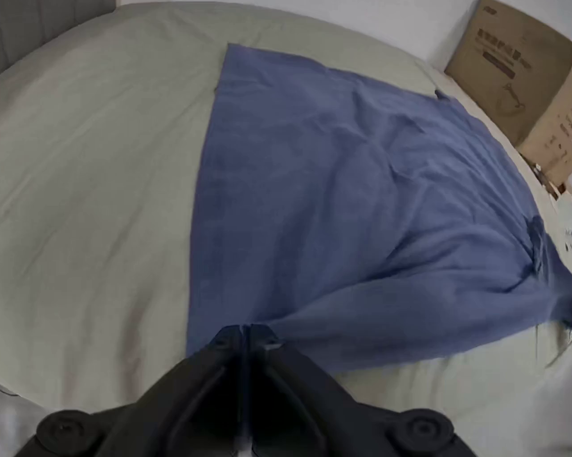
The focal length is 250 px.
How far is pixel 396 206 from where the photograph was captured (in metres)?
0.21

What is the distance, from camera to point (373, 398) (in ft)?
0.44

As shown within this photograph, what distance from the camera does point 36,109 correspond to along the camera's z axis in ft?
0.60

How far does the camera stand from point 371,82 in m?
0.38

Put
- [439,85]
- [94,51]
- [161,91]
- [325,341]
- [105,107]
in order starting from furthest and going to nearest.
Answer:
[439,85]
[94,51]
[161,91]
[105,107]
[325,341]

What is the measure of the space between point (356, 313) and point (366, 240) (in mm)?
58

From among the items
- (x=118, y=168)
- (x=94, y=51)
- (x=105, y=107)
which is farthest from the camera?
(x=94, y=51)

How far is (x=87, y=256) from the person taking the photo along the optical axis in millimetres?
124

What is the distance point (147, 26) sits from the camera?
0.40m

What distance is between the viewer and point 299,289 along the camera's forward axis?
151 millimetres

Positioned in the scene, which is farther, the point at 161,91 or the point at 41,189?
the point at 161,91

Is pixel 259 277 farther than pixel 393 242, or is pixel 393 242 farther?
pixel 393 242

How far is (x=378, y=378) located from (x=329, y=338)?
0.164 ft

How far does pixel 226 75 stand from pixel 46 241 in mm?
284

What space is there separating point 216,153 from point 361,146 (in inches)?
5.68

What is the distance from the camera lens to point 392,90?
39.3 centimetres

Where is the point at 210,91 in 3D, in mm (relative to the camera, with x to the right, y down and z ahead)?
(-84, -162, 259)

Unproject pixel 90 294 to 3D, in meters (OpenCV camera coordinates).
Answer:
(-0.110, 0.039, 0.112)

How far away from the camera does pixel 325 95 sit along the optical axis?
0.31 meters

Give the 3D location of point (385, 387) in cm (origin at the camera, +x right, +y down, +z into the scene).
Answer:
(6.9, 10.3, 13.9)

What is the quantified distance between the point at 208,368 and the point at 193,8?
0.94 m

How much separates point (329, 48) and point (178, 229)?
57.5 centimetres

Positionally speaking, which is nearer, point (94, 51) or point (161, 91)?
point (161, 91)
